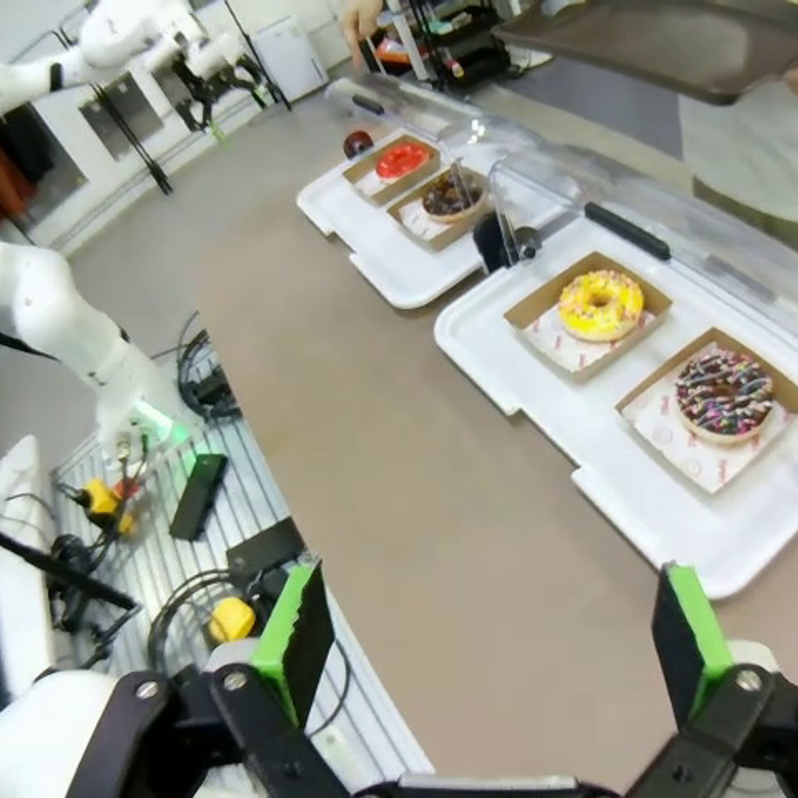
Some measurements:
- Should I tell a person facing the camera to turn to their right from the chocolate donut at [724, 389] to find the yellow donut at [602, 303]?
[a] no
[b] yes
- b
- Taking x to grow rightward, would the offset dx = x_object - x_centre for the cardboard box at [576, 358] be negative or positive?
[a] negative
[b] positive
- b
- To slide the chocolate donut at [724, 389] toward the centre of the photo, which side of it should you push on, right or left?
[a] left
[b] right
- b
